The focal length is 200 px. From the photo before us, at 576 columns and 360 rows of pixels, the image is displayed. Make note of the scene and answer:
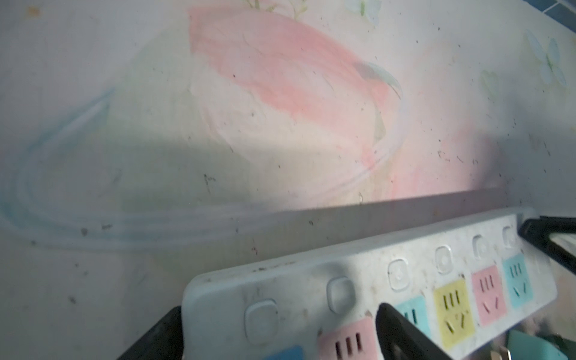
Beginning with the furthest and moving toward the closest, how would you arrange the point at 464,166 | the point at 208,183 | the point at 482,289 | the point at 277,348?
the point at 464,166, the point at 482,289, the point at 208,183, the point at 277,348

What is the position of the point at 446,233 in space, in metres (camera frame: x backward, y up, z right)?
(-0.143, -0.025, 0.118)

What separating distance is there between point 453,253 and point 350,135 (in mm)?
109

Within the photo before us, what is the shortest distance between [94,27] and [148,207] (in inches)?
3.91

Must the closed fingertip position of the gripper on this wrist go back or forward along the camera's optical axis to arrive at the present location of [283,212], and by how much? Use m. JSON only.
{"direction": "forward", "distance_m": 0.042}

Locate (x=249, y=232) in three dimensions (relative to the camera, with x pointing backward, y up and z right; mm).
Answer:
(-127, -21, -19)

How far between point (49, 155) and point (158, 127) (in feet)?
0.163

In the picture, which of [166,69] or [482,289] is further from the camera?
[482,289]

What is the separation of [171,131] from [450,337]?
8.43 inches

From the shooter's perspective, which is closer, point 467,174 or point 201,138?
point 201,138

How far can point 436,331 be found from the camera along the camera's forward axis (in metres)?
0.128

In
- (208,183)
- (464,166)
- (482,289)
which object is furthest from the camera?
(464,166)

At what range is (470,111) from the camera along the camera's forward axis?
0.746ft

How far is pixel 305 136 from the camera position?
150 mm

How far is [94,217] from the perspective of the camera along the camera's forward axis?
0.334 feet

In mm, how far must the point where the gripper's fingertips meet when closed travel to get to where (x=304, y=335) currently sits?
18

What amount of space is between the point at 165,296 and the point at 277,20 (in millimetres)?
191

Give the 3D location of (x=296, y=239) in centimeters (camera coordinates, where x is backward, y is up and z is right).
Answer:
(-13.7, -2.7, 1.1)

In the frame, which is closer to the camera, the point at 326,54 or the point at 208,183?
the point at 208,183

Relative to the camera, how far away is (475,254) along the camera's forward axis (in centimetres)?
15.0

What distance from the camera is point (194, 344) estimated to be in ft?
0.271

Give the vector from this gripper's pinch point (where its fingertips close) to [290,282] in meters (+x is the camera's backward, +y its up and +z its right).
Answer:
(-0.005, 0.012, 0.006)

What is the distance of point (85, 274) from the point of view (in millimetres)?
98

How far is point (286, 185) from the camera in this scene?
139 millimetres

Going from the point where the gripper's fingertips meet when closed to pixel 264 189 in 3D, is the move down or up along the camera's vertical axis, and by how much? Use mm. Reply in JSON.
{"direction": "up", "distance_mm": 55}

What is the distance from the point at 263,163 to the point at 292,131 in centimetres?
3.3

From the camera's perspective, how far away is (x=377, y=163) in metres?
0.170
